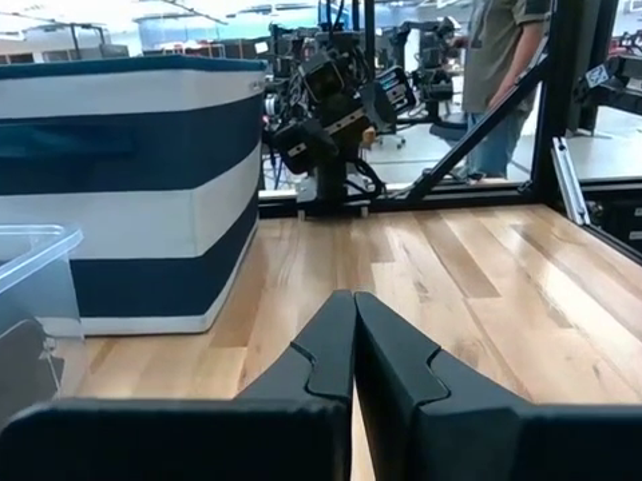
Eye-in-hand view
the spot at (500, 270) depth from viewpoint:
0.50 meters
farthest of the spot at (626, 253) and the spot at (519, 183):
the spot at (519, 183)
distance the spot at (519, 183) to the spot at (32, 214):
0.72 meters
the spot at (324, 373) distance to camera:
0.07 meters
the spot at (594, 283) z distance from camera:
0.46 meters
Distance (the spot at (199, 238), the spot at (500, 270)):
0.34 meters
